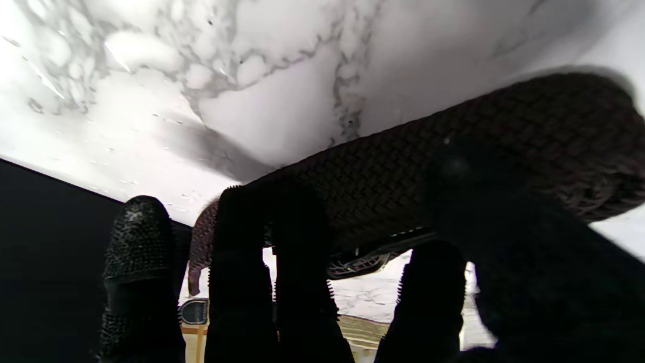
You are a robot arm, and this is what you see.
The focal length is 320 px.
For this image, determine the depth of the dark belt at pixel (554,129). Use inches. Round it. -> Around 3 in.
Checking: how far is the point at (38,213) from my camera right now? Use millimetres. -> It's about 148 mm away.
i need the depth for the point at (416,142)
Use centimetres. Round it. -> It's 10 cm away.
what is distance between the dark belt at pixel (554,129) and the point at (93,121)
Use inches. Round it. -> About 6 in.
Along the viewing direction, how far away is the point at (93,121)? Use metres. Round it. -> Looks like 0.12 m.
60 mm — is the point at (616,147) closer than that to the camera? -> no
